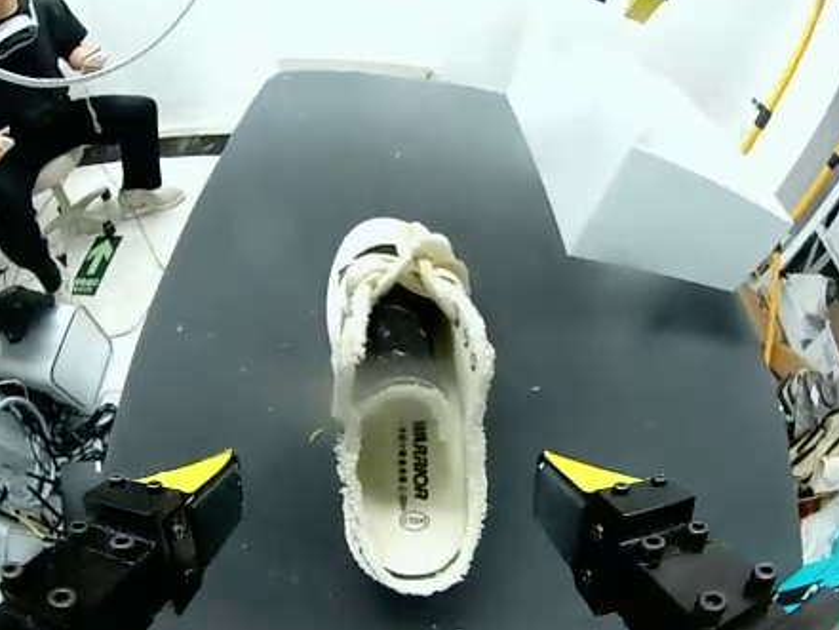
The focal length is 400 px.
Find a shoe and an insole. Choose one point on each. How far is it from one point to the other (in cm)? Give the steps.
Shoe: pixel (413, 354), depth ≈ 20.2 cm
Insole: pixel (413, 482), depth ≈ 22.1 cm
Difference across the image ≈ 7.7 cm
Depth difference = 22.1 - 20.2 = 1.9 cm
Straight-line distance = √(difference across the image² + depth difference²) = √(7.7² + 1.9²) = 7.9 cm
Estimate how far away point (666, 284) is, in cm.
38.4
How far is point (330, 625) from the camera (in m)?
0.188
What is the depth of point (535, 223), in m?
0.402
